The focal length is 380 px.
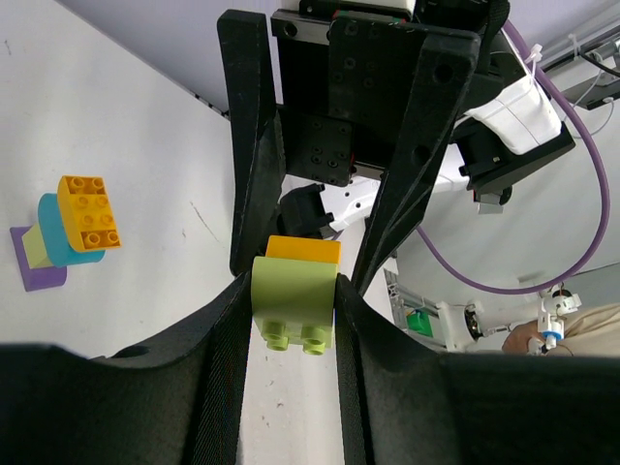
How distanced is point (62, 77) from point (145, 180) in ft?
0.51

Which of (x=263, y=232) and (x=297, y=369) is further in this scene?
(x=297, y=369)

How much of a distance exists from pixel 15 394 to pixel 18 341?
379 mm

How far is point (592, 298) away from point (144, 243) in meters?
2.35

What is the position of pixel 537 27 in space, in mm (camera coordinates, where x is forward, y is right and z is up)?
(654, 399, 362)

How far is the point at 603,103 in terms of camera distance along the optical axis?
57.8cm

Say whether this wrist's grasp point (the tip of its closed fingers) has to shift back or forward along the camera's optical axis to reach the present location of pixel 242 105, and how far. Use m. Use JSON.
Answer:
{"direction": "forward", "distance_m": 0.020}

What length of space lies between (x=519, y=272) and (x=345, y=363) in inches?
87.81

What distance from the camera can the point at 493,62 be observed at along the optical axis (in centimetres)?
26.4

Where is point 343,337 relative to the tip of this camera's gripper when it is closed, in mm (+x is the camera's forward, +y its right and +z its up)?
(-43, 16, -11)

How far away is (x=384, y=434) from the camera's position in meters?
0.06

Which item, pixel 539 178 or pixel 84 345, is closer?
pixel 84 345

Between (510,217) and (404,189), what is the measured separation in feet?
5.02

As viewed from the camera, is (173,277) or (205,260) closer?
(173,277)

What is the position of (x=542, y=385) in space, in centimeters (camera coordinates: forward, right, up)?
(3.3, 2.0, -1.3)

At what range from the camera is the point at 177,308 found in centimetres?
46.5

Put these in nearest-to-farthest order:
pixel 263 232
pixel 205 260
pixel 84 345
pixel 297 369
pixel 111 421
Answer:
pixel 111 421 < pixel 263 232 < pixel 84 345 < pixel 205 260 < pixel 297 369

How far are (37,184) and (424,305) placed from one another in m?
0.97

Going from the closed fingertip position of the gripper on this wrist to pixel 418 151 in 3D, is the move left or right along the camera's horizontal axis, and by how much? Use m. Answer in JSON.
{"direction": "right", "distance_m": 0.052}

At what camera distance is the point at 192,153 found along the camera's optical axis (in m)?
0.59

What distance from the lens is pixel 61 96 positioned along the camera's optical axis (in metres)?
0.45

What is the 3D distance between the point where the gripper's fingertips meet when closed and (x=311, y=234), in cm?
39.1

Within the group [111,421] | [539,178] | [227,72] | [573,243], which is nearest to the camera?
[111,421]

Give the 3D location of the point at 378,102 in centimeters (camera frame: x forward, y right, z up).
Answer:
(17.4, 3.2, 6.1)

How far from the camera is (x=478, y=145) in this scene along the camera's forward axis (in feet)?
1.55

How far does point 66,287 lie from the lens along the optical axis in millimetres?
372

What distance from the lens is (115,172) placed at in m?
0.47
